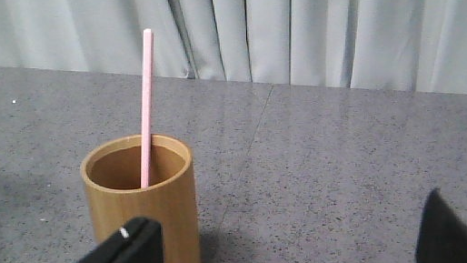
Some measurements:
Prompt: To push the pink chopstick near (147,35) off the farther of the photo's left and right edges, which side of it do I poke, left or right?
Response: left

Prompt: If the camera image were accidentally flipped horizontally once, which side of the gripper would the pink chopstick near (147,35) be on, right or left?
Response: right

